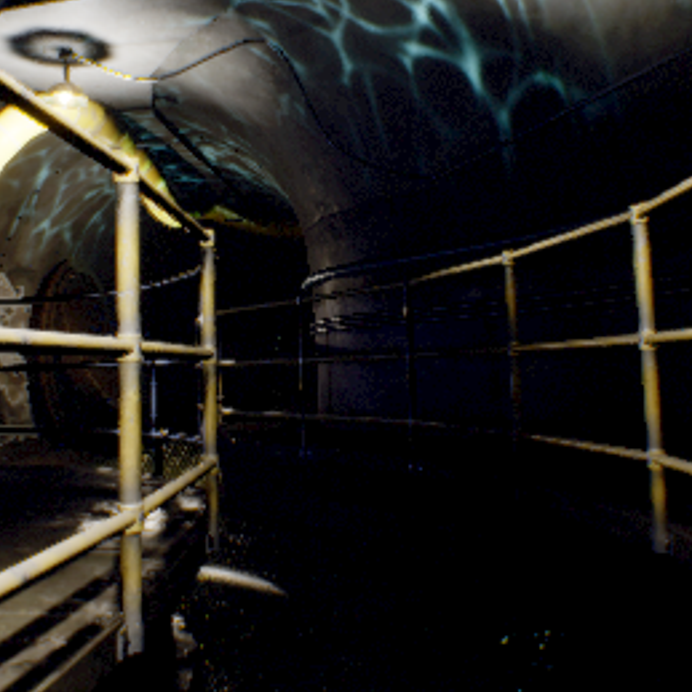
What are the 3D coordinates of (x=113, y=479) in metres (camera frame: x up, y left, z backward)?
(-0.80, 1.45, -5.26)

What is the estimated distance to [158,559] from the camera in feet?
9.81

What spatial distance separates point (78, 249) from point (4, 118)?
5514 mm

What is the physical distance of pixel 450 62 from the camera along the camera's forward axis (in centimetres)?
683

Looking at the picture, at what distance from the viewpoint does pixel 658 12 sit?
16.8 ft

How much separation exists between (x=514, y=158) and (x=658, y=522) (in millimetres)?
4060

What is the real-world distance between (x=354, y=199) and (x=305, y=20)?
1.86 m

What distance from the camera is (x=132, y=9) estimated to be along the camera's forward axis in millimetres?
7021

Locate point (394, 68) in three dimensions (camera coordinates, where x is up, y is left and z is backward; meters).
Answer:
(2.43, -0.39, -7.25)

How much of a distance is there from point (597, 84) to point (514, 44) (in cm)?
79

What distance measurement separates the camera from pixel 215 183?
45.6 ft

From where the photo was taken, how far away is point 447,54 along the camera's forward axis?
267 inches

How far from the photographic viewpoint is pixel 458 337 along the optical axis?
25.0ft

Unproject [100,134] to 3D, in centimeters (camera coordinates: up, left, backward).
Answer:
(251, 291, -968)

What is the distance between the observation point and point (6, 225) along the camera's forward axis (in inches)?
442

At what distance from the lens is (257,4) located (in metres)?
7.20

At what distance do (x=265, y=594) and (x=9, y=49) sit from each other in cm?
549
